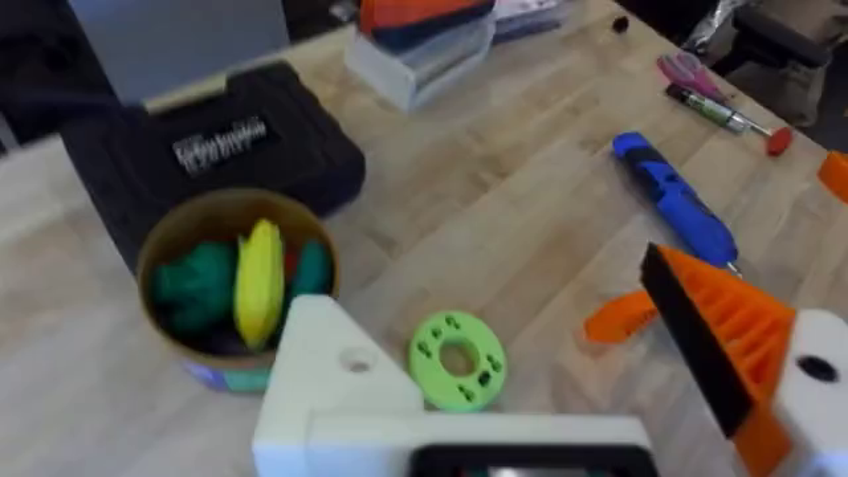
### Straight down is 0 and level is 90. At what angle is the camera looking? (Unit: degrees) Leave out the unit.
35

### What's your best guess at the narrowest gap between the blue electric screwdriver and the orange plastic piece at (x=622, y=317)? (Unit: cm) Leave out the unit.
15.6

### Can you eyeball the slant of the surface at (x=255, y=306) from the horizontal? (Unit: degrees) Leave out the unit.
35

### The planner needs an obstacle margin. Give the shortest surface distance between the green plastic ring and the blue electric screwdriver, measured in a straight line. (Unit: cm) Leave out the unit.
28.2

